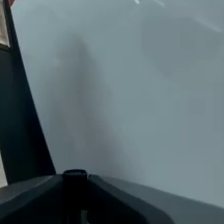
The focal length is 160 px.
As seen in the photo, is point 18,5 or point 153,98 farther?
point 18,5

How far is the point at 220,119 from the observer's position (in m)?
0.090

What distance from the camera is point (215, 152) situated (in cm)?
9.0

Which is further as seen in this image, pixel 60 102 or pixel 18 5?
pixel 18 5

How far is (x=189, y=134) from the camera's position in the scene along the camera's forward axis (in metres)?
0.098

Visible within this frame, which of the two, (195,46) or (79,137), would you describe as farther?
(79,137)

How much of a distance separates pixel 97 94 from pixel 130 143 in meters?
0.048

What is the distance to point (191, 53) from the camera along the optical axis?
0.321 ft

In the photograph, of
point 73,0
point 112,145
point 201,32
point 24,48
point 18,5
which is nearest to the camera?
point 201,32

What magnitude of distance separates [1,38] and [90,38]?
1849mm

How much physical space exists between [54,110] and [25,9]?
192 millimetres

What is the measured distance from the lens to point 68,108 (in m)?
0.147

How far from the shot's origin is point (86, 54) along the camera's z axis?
138mm

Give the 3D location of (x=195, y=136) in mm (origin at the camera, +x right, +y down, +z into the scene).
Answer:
(52, 15, 96)

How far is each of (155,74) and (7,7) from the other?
1.120 feet

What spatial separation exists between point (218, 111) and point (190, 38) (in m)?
0.049

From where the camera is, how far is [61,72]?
15.3cm

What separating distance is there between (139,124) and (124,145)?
0.77 inches

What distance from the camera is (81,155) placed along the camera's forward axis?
5.42 inches

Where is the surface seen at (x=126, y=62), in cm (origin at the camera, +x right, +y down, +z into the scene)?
(1.2, -3.8, 11.9)

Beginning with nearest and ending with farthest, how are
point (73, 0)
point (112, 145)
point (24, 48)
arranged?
point (112, 145), point (73, 0), point (24, 48)

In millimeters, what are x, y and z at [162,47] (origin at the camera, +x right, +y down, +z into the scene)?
(37, -45, 107)

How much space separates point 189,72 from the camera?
0.099 metres
